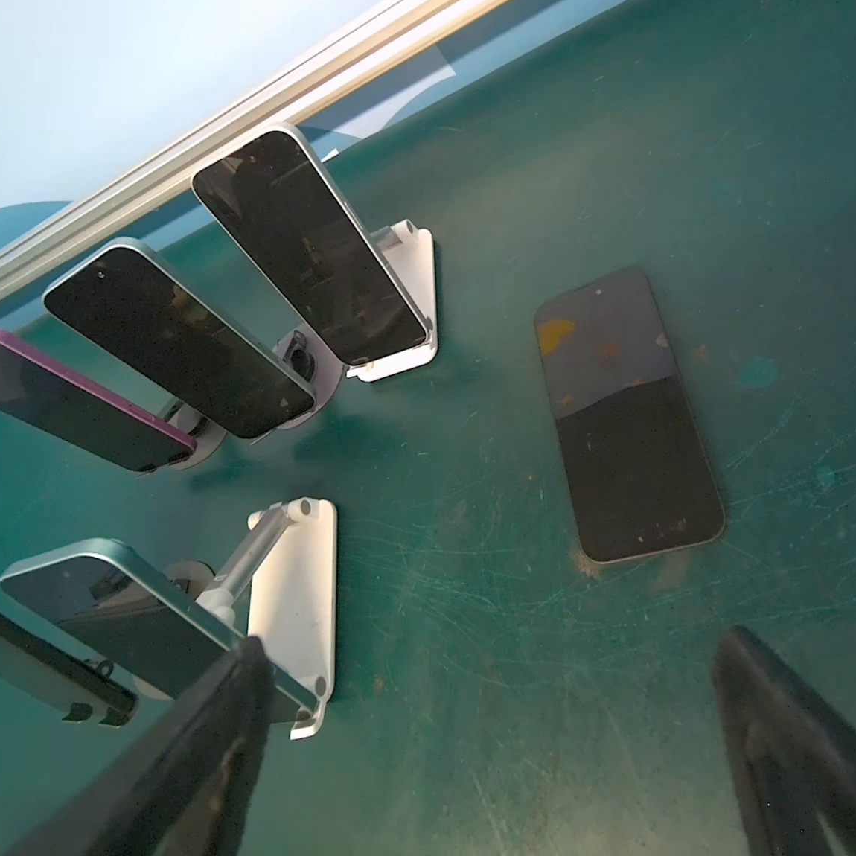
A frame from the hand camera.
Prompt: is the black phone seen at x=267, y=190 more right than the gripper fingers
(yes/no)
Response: no

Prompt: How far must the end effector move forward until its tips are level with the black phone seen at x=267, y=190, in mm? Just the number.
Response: 216

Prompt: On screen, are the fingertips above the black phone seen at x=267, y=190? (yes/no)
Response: no

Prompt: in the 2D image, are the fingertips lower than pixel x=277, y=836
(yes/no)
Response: no

